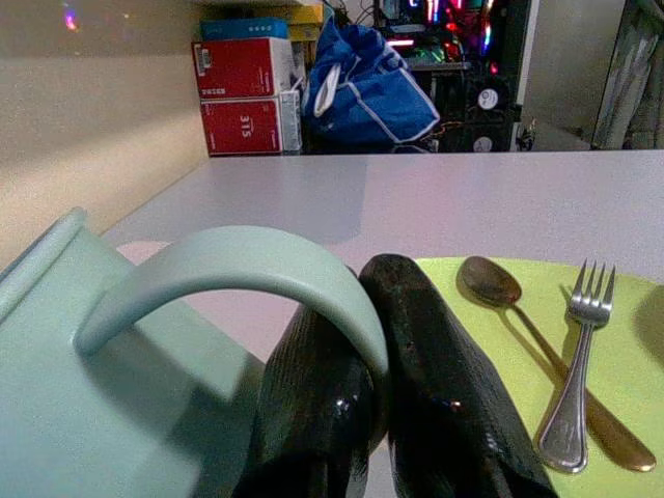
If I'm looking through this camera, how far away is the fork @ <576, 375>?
approx. 22.0 centimeters
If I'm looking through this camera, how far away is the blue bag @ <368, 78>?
approx. 86.6 centimeters
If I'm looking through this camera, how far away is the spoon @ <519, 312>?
approx. 28.2 centimeters
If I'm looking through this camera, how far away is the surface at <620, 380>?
approx. 22.2 centimeters
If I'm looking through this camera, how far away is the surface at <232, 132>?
approx. 86.0 centimeters
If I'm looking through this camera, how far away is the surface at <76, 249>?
approx. 8.0 centimeters
